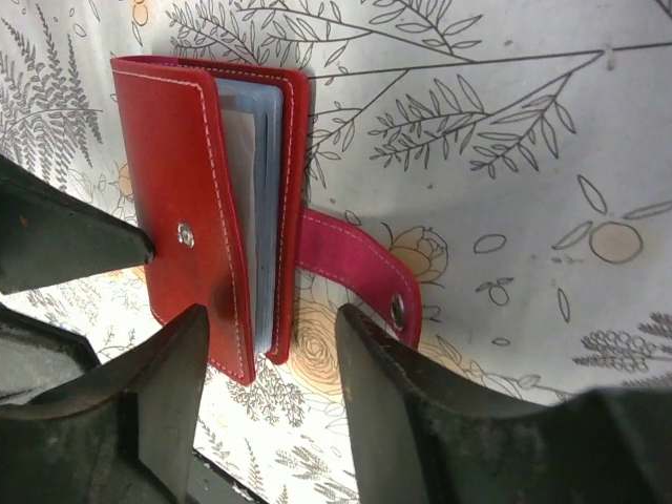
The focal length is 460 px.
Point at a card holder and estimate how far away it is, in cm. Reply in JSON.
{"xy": [166, 88], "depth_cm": 12.4}
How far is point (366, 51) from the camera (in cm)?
11.7
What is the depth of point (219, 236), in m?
0.137
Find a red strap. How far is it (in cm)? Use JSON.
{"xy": [339, 252], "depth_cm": 14.2}
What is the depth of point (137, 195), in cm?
17.0
